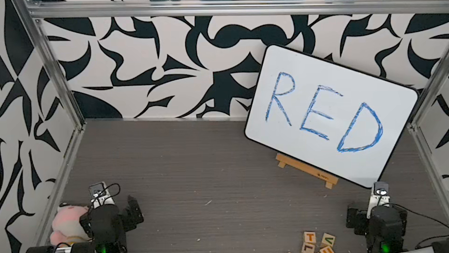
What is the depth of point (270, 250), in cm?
93.3
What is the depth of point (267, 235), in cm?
96.4
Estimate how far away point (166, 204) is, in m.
1.026
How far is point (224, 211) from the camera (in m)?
1.006
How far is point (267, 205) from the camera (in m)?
1.022
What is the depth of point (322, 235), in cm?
93.4
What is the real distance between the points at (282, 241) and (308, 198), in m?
0.165
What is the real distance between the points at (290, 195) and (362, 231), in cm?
22.7
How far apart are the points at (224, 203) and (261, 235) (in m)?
0.141
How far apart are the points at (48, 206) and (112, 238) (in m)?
0.468
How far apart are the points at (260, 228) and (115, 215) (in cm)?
40.6
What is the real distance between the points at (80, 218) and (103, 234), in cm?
16.8
